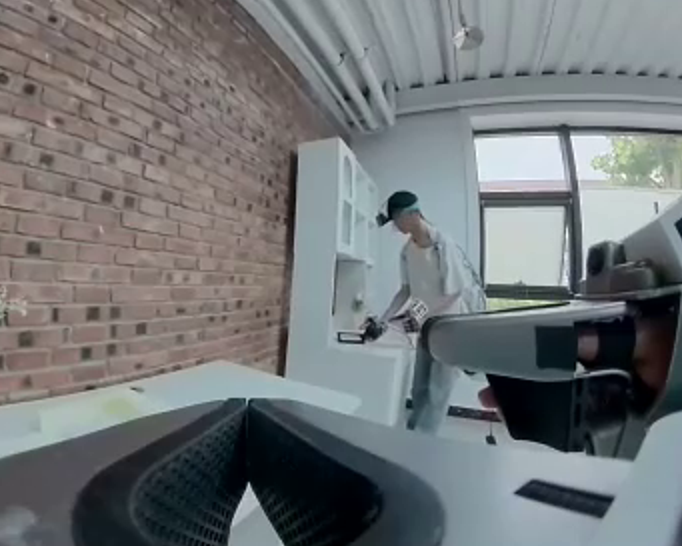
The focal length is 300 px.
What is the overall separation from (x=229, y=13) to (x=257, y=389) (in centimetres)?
166.5

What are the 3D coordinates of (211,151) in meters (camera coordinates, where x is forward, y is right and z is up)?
(1.072, -0.499, 0.497)

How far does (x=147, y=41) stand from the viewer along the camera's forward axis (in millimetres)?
705

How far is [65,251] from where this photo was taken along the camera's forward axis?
21.74 inches

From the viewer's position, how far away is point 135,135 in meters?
0.726

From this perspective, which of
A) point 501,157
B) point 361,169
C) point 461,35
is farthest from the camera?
point 501,157

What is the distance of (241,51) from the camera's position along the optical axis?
1.208m

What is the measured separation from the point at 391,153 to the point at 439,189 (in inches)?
21.59

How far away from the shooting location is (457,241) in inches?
104.93

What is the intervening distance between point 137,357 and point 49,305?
13.57 inches

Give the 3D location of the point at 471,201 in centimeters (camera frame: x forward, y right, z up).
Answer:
(263.7, 113.6, 59.5)

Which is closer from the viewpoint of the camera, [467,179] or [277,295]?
[277,295]

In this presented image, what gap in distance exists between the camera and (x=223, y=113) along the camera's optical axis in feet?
3.677

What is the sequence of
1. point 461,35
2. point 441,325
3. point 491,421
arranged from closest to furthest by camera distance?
point 441,325 < point 461,35 < point 491,421

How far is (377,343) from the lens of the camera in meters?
1.743

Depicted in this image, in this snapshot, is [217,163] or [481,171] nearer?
[217,163]

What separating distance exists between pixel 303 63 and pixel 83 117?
5.341ft

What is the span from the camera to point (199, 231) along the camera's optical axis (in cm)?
104.3

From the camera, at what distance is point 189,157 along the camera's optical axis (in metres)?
0.959

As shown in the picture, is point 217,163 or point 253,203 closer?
point 217,163

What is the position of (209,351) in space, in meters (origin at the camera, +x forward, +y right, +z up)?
(1.132, -0.520, -0.330)

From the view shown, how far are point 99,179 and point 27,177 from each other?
0.209 meters

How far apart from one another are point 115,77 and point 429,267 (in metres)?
1.720
